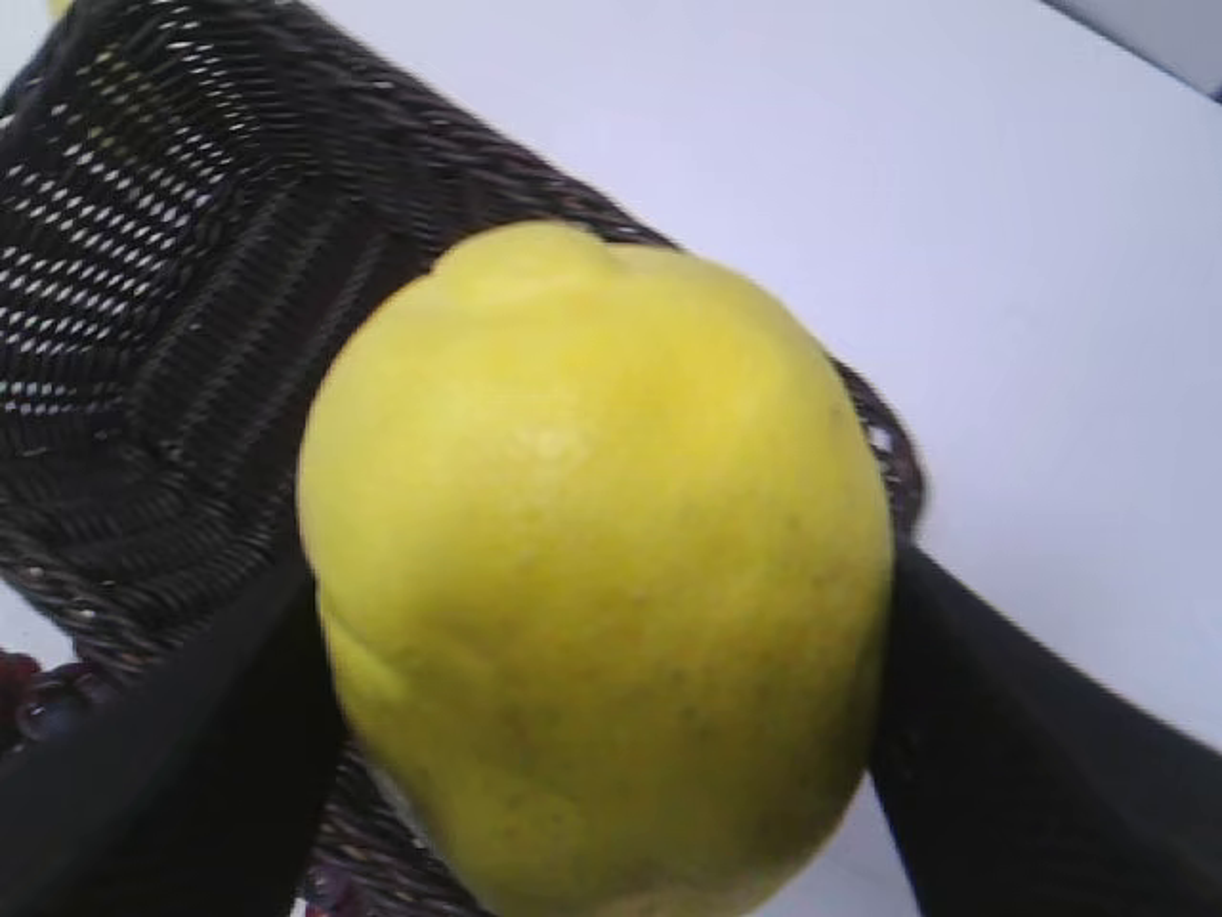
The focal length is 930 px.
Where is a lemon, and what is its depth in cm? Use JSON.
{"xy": [594, 575], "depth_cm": 8.2}
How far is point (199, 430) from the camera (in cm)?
37.2
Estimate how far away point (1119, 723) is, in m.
0.078
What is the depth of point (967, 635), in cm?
9.2
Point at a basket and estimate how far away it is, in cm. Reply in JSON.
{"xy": [174, 287], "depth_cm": 37.4}
